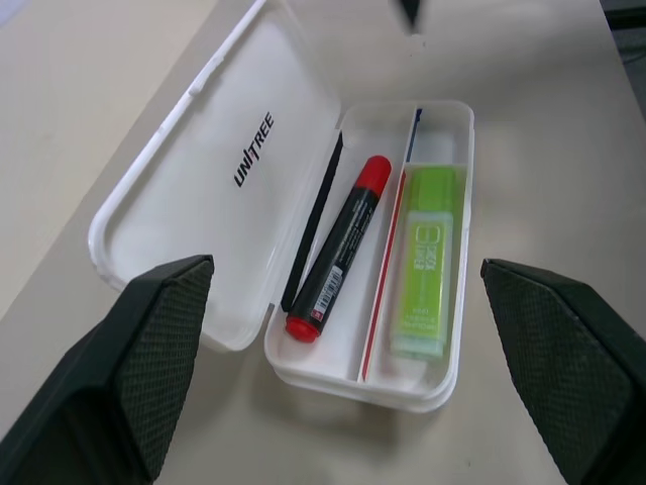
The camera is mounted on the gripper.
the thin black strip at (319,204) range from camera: 0.240 metres
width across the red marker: 0.017 metres
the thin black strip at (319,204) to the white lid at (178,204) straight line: 0.101 metres
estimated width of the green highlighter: 0.024 metres
